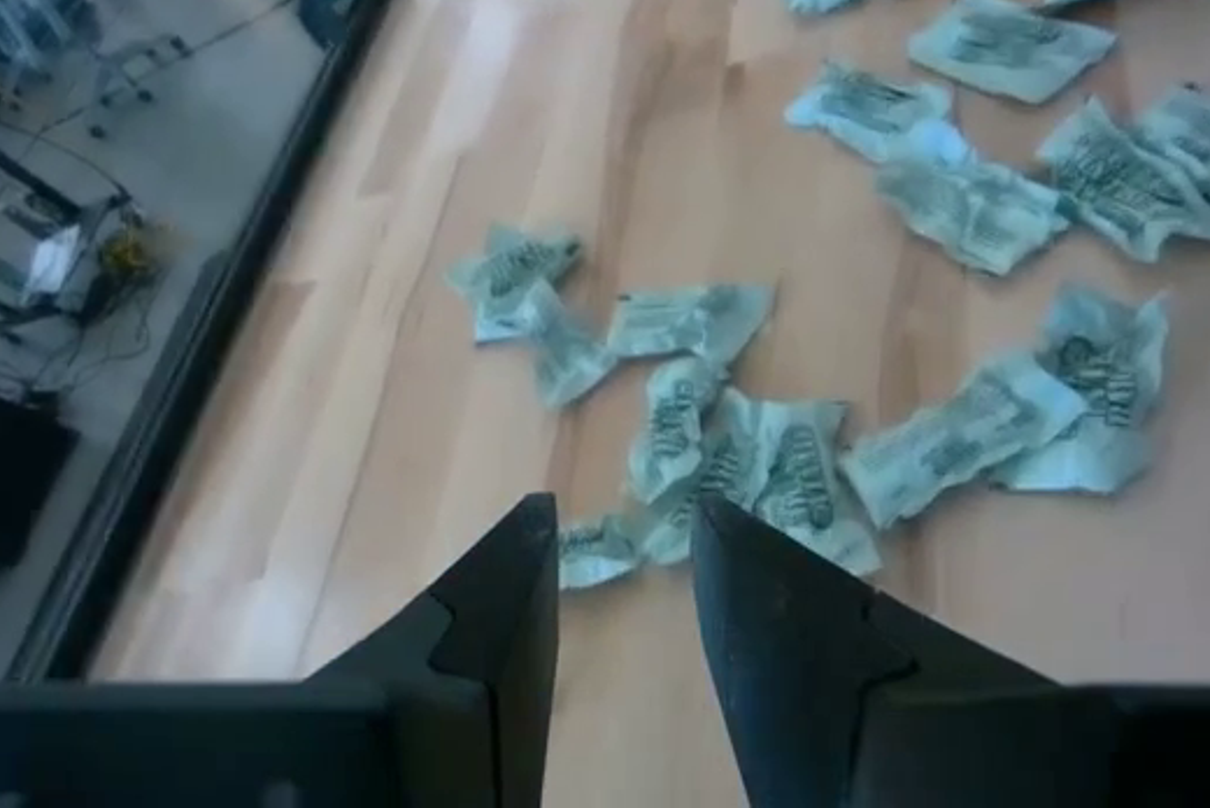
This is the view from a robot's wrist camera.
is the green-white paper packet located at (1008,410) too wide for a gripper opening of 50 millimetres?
No

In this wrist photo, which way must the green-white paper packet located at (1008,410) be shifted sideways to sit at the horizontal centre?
left

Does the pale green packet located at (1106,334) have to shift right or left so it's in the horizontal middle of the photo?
left

